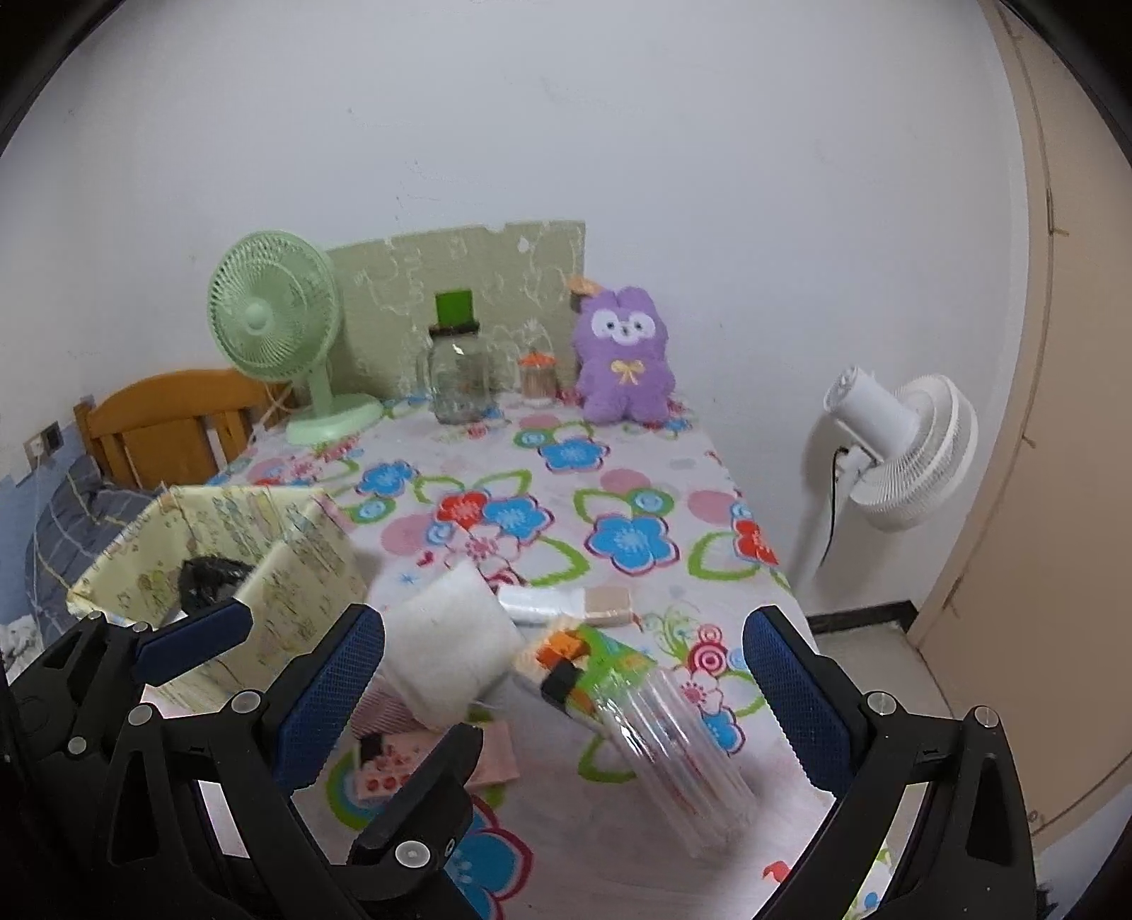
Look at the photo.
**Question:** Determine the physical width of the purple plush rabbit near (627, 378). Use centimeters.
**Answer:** 12 cm.

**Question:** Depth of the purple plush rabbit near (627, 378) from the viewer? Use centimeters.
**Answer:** 56 cm.

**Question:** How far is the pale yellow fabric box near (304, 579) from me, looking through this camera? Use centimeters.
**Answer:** 23 cm.

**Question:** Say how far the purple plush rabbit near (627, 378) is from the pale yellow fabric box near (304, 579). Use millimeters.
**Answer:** 454 mm.

